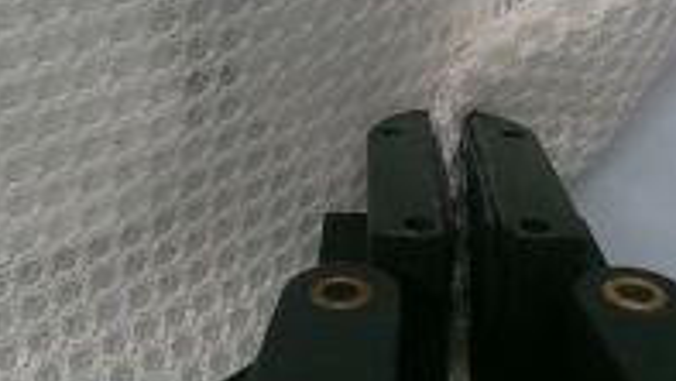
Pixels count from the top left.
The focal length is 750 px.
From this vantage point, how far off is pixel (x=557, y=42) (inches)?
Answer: 4.5 inches.
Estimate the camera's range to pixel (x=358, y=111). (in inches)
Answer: 4.8 inches.
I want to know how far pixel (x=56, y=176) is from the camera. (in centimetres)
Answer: 9.6 centimetres.
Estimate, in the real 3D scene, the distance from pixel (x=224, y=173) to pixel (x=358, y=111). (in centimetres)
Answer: 2.4 centimetres.
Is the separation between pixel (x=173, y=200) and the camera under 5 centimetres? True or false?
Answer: False.
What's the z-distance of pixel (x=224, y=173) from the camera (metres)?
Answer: 0.112 metres.
